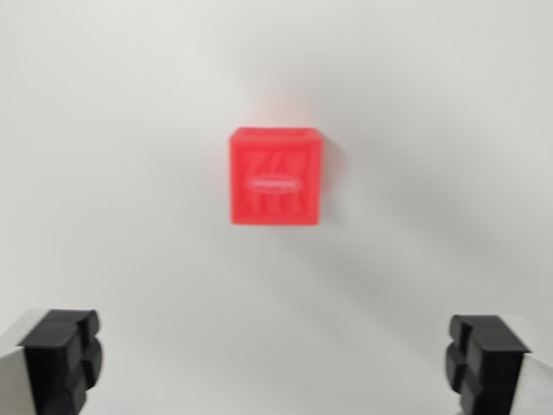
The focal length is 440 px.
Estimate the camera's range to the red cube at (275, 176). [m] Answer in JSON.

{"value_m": 0.258}

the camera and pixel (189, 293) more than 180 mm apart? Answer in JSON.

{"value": true}

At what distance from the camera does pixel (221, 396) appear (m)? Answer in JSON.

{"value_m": 0.367}

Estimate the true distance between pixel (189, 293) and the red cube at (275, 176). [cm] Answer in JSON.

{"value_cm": 13.6}

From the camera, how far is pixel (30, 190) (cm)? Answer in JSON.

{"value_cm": 31.7}

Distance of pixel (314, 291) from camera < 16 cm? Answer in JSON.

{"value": false}

